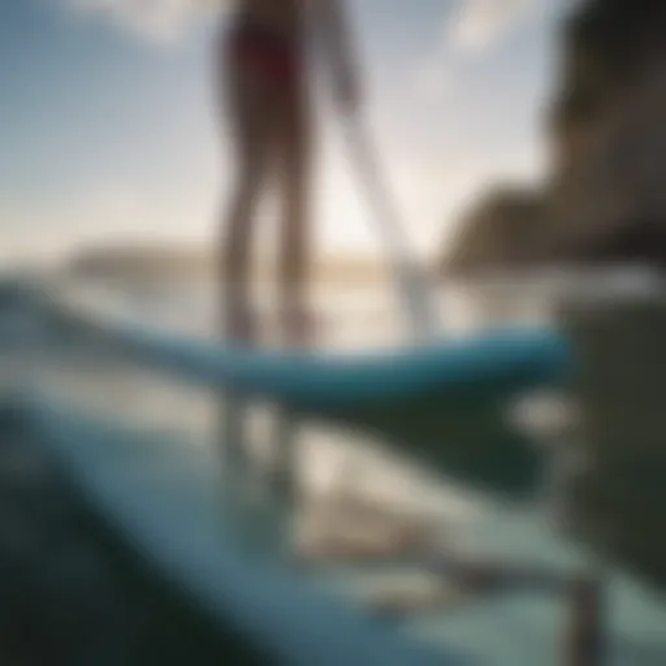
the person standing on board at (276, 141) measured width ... 0.40 m
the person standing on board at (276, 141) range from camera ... 4.96 m
